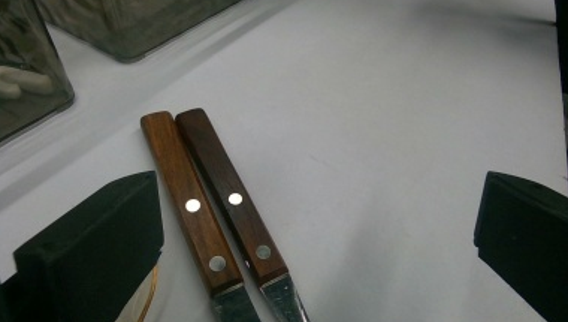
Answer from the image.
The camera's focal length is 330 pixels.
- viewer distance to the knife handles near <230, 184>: 146 millimetres.
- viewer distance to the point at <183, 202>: 137 millimetres.
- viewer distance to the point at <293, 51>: 238 millimetres.
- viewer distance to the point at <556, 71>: 269 millimetres.
